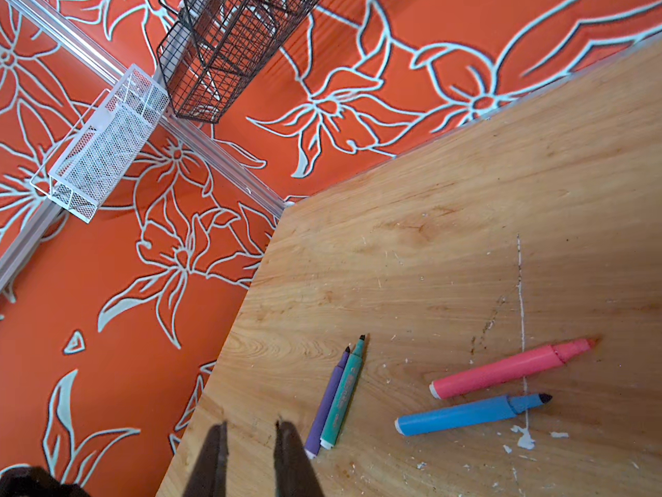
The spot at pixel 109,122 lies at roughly 20.6 inches from the camera.
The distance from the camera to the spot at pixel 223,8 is 19.8 inches.
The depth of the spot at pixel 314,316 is 21.4 inches.
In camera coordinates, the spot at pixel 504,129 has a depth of 18.9 inches.
